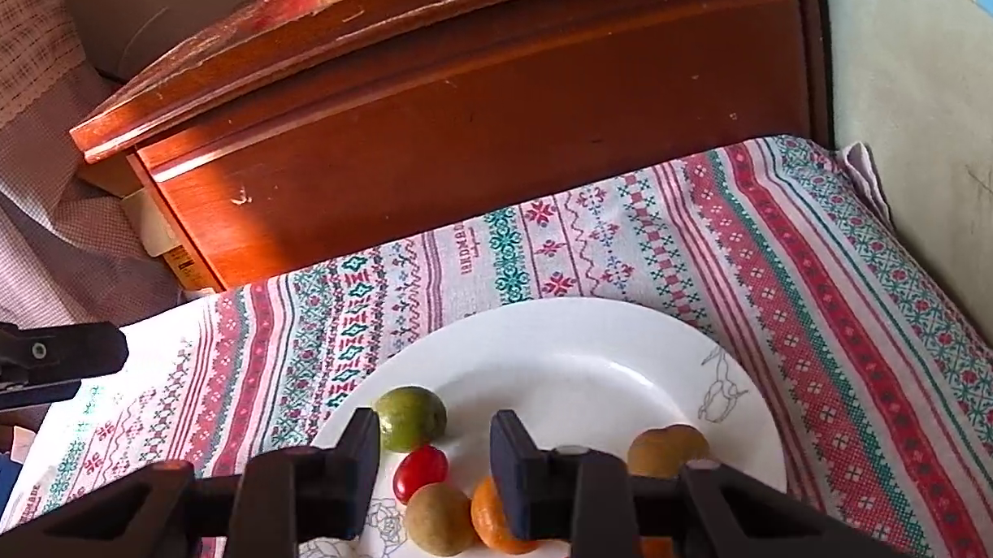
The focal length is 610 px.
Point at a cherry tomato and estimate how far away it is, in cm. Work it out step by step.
Position in the image: (421, 466)
Opposite edges: (392, 486), (445, 455)
Apparent size = √((445 - 392)² + (486 - 455)²) = 61 px
Real size ≈ 2.6 cm
Depth = focal length · real size / apparent size = 610 · 2.6 / 61 = 26.0 cm
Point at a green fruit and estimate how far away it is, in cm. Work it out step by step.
Position in the image: (412, 415)
Opposite edges: (405, 387), (417, 446)
Apparent size = √((417 - 405)² + (446 - 387)²) = 60 px
Real size ≈ 2.6 cm
Depth = focal length · real size / apparent size = 610 · 2.6 / 60 = 26.4 cm
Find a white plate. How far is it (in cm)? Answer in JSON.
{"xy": [592, 374], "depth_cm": 26.2}
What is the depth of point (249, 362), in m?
0.368
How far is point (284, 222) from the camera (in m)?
0.400
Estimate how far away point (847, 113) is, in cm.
29.7
